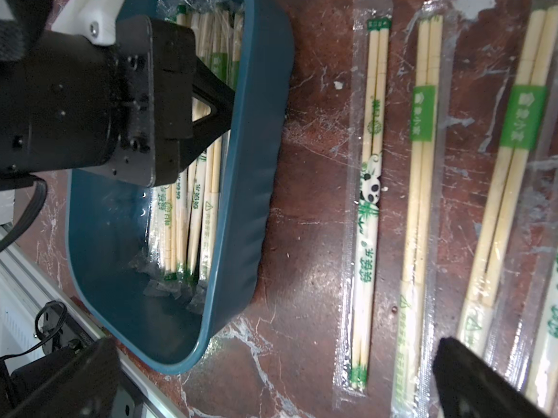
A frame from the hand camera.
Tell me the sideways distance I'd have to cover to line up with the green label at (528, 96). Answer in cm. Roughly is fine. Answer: Right: 11 centimetres
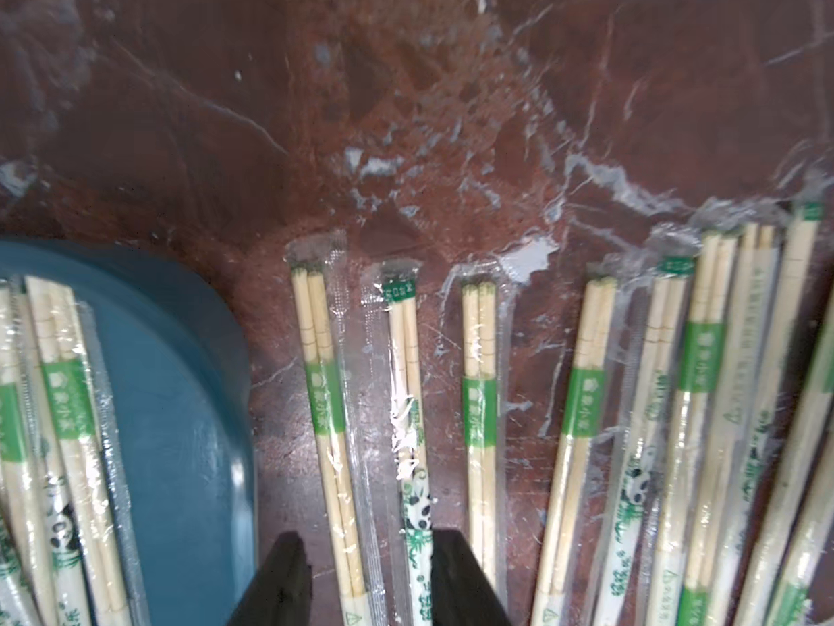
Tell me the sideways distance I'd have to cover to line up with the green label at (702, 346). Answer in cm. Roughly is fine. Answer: Right: 13 centimetres
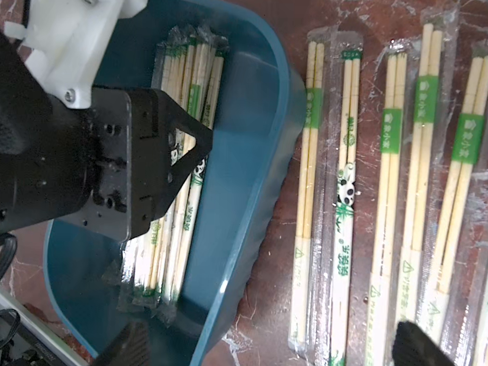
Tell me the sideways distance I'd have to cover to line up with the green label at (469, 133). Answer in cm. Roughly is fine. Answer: Right: 11 centimetres
